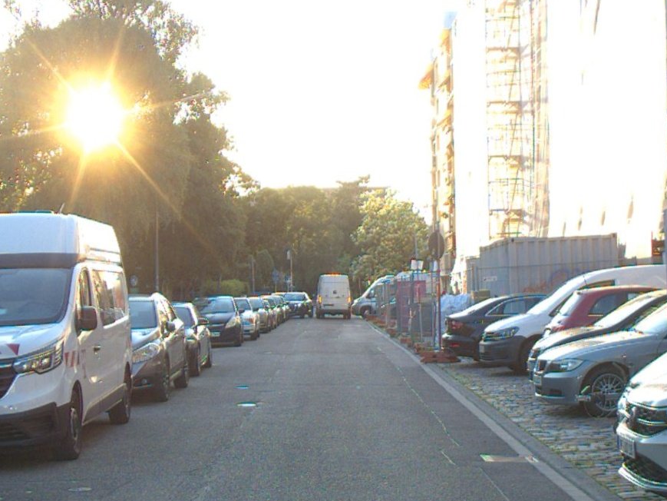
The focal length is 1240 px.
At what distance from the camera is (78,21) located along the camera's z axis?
41735 millimetres

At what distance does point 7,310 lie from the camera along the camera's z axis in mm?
13613

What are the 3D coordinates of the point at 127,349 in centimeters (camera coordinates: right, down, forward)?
(-256, 117, 1539)

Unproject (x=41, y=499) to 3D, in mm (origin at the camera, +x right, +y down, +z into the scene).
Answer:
(-2280, 1857, 9649)

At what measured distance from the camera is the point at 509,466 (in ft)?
38.2

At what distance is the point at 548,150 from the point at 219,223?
23695 millimetres

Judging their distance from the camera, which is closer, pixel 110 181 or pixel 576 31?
pixel 576 31

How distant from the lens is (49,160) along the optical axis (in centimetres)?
4873

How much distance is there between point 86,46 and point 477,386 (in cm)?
2567

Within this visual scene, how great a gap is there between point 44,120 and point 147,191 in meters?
4.25

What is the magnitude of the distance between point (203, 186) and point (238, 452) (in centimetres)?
5015

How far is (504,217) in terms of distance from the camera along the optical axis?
2021 inches

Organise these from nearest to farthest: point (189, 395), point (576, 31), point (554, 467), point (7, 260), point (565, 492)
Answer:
point (565, 492), point (554, 467), point (7, 260), point (189, 395), point (576, 31)

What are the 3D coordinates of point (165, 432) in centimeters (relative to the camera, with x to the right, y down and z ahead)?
(-196, 202, 1438)

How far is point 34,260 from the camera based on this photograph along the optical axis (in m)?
13.0

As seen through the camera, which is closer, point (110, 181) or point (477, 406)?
point (477, 406)

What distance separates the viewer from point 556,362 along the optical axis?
1551cm

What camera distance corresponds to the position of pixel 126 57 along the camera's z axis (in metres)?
44.7

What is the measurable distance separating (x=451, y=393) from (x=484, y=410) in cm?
282

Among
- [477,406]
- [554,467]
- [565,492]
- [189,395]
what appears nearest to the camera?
[565,492]

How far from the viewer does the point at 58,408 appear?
37.5ft

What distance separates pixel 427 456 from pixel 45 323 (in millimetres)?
3922

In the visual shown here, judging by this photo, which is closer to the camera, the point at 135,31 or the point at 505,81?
the point at 135,31
